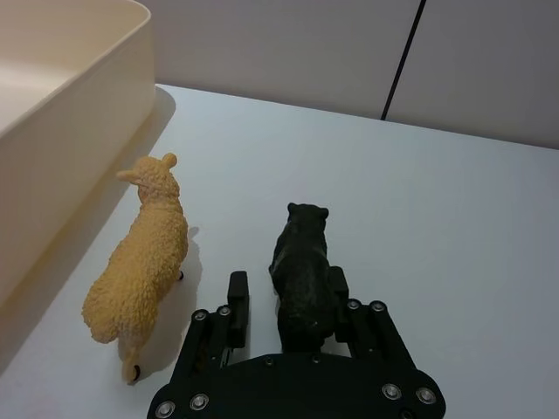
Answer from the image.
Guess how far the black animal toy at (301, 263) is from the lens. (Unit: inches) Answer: 6.1in
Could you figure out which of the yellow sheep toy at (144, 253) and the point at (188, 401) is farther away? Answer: The yellow sheep toy at (144, 253)
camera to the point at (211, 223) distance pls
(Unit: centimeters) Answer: 23.3cm
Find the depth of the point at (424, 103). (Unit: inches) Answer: 14.0in
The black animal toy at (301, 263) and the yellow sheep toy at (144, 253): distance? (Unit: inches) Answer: 2.6in
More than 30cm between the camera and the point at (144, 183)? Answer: No
